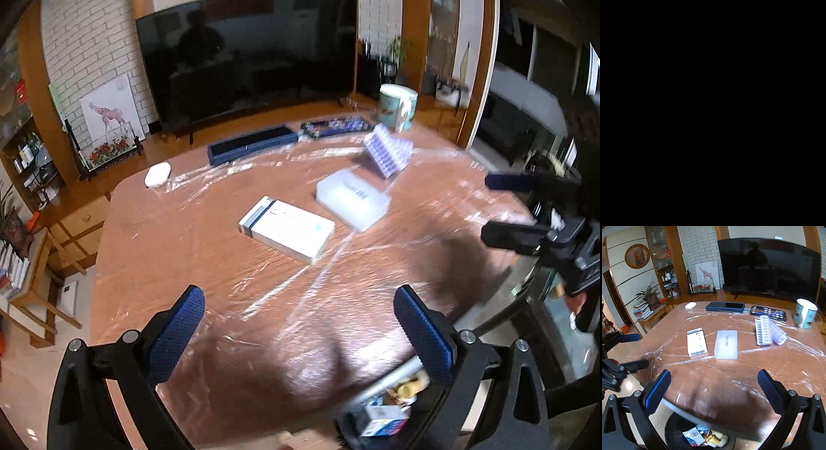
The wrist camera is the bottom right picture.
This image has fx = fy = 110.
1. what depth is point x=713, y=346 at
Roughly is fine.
roughly 29 cm
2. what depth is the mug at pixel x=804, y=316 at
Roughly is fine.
roughly 25 cm
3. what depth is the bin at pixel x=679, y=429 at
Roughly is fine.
roughly 28 cm
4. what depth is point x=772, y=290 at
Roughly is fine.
roughly 103 cm
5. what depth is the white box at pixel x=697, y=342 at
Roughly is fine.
roughly 29 cm
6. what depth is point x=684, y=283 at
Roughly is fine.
roughly 164 cm
